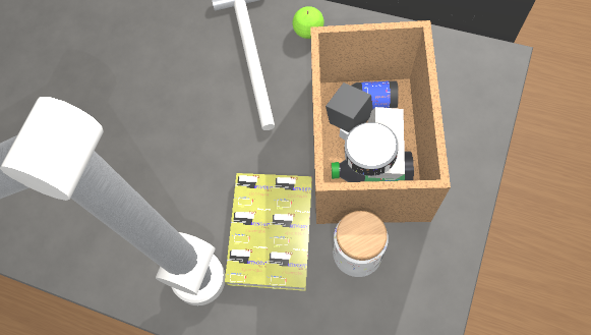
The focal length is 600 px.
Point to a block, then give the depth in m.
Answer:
(349, 107), 1.012 m

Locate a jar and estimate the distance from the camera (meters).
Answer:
[359,243], 0.941 meters

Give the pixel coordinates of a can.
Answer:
(371, 149)

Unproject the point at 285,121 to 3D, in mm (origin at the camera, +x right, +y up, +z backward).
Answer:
(-20, 88, -1163)

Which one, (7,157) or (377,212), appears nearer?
(7,157)

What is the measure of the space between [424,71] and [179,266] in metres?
0.517

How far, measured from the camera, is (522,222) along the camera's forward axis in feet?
6.091

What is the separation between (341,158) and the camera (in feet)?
3.695

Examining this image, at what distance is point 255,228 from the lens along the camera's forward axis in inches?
41.52

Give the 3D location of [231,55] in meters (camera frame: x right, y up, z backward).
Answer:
(-0.131, 0.229, -1.227)

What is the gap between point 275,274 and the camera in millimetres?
1022

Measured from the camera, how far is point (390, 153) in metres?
0.968

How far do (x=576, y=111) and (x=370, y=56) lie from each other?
45.60 inches

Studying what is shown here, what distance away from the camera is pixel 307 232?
1.048 metres

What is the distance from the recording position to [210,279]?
3.312 ft

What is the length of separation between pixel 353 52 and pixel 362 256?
37.8cm

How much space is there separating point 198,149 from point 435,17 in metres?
0.803

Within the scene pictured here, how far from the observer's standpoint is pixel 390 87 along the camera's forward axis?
1.122 meters

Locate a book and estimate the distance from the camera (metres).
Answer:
(270, 231), 1.051 metres
